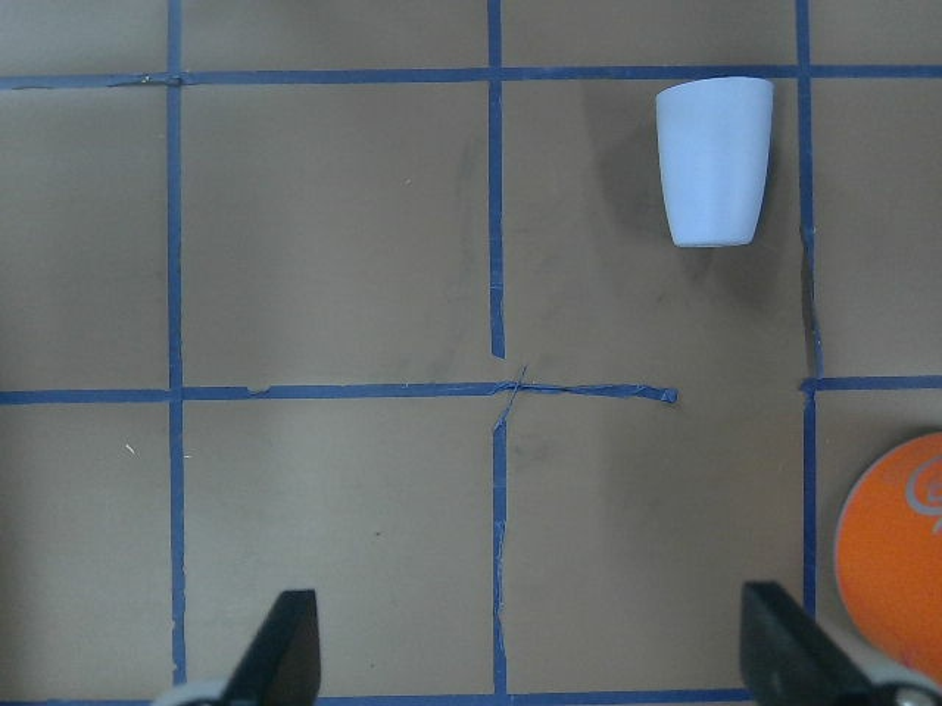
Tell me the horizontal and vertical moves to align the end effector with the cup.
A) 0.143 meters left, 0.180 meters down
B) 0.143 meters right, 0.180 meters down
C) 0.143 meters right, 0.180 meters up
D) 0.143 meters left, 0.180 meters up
C
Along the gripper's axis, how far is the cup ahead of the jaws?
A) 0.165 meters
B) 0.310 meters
B
